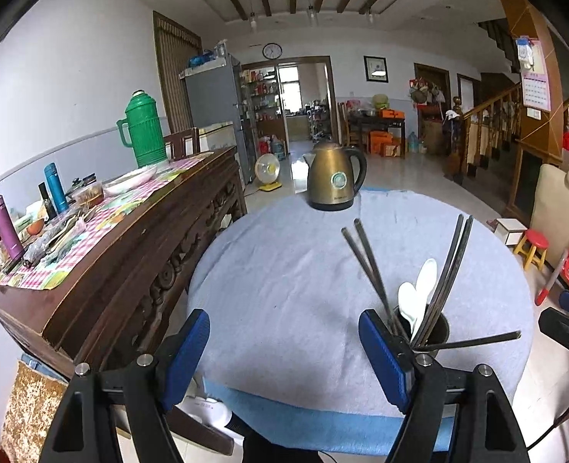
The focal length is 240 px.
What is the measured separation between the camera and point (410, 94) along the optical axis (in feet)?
12.275

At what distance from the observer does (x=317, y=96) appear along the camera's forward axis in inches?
167.80

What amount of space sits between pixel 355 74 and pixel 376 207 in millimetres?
4392

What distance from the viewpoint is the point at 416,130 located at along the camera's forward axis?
4088mm

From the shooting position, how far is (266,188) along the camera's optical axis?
2.830 m

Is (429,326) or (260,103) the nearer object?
(429,326)

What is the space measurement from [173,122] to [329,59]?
3.289 m

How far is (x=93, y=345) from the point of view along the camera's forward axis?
20.9cm

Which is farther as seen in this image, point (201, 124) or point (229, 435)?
point (201, 124)

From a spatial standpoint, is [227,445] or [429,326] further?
[227,445]

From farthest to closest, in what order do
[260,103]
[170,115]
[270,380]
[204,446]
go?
[260,103] > [170,115] > [204,446] > [270,380]

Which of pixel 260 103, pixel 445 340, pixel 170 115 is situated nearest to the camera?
pixel 445 340

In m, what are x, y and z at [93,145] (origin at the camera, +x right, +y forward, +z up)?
(-1.262, 1.106, 0.609)

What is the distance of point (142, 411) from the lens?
0.044m

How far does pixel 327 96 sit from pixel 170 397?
5.099m

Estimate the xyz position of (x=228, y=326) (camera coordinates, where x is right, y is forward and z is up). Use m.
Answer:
(-0.099, 0.382, -0.166)

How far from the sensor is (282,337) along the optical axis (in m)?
0.351

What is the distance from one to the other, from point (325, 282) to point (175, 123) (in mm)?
2636

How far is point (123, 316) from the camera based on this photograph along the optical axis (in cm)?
28.6

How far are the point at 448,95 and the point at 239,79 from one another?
14.070ft

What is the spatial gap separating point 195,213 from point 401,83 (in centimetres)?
500.8

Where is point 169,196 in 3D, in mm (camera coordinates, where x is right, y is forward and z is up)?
(-245, 455, 77)

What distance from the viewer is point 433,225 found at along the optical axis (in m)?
0.591
